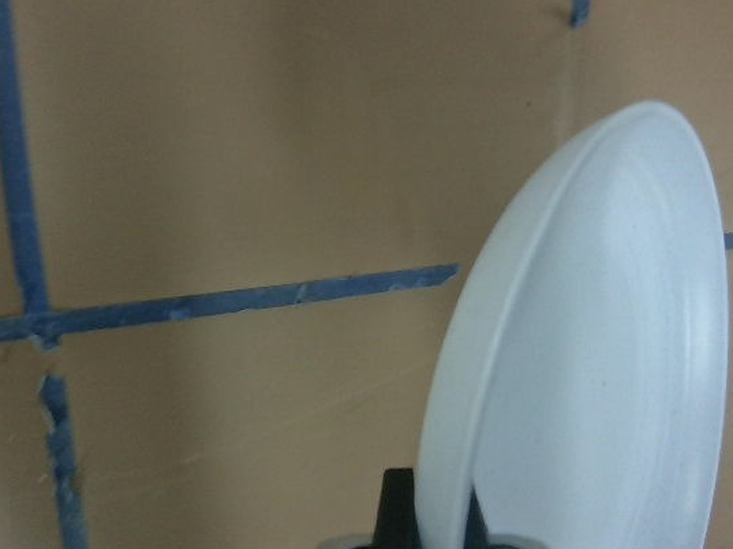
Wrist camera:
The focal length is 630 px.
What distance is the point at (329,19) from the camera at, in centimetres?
26 centimetres
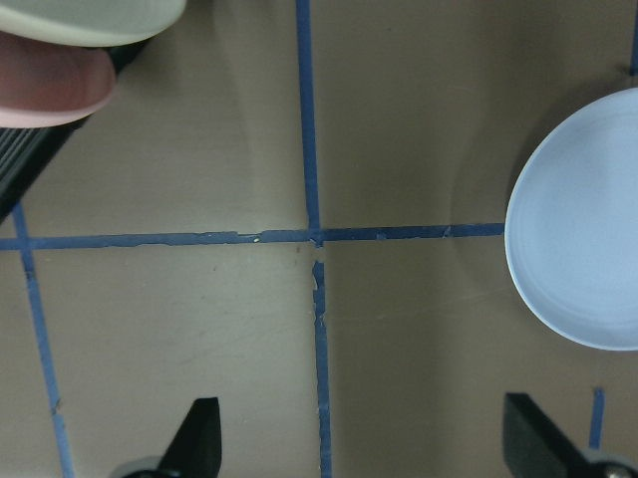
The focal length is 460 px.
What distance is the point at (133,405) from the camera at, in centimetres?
41 centimetres
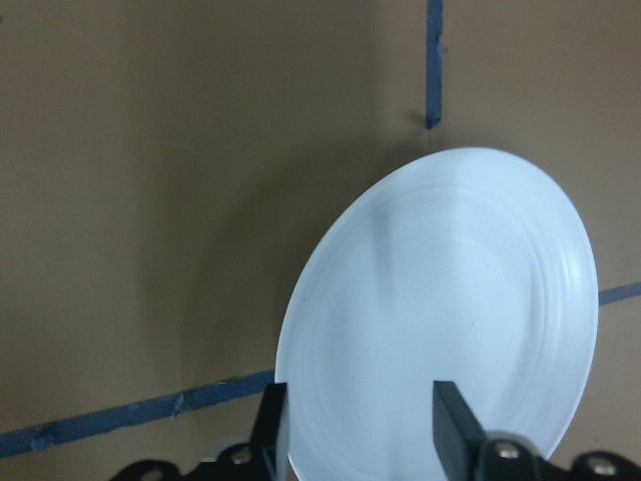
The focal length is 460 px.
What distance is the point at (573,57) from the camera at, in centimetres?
28 centimetres
